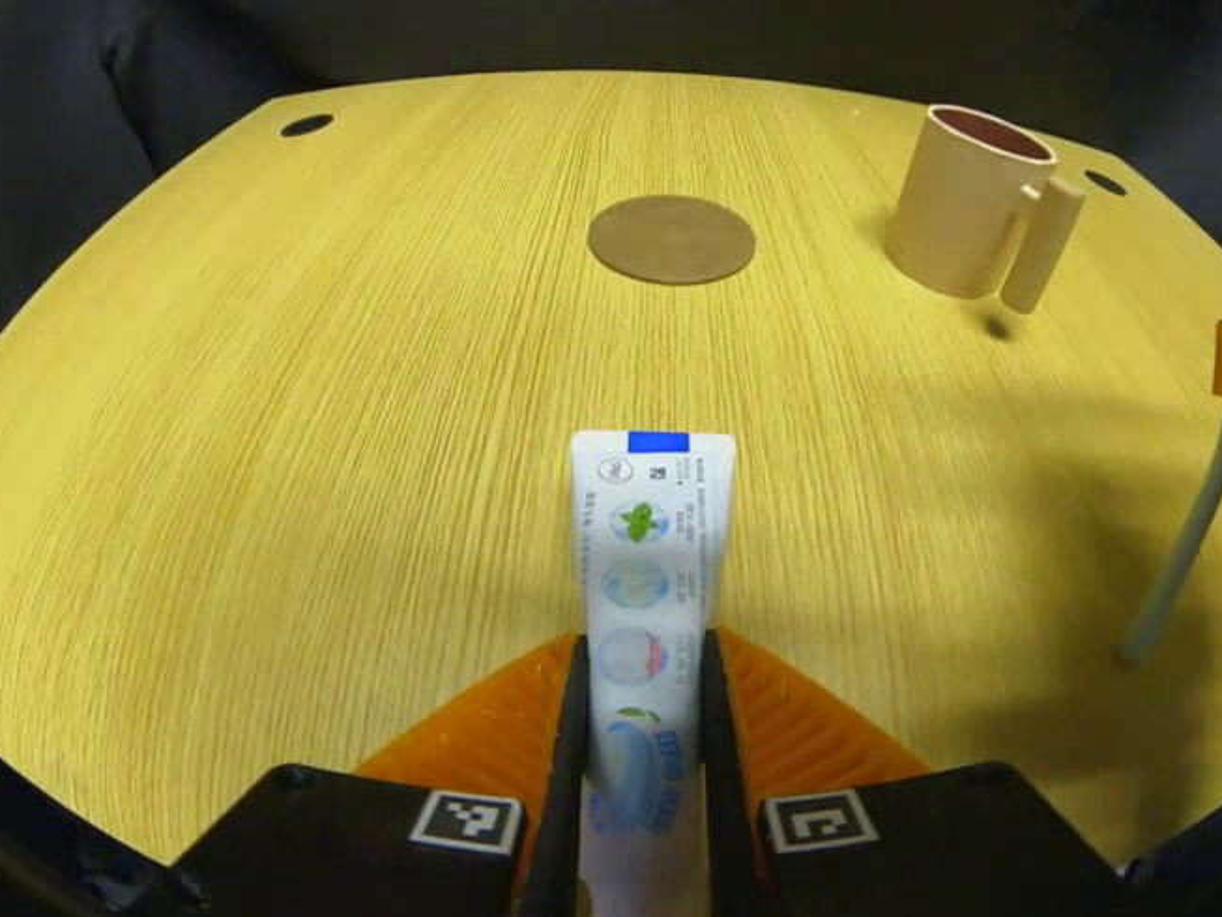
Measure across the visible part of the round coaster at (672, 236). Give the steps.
True span ≈ 8.9 cm
Edge pixels: (588, 240), (756, 240)
Span in the image = 756 - 588 = 168 px
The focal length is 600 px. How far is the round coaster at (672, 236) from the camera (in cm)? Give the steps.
Depth = focal length * true span / span in the image = 600 * 8.9 / 168 = 31.8 cm
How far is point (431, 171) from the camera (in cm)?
35.6
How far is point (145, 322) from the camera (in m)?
0.249
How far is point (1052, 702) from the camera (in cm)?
14.9
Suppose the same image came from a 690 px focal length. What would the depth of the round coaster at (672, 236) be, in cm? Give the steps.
Depth = focal length * true span / span in the image = 690 * 8.9 / 168 = 36.6 cm
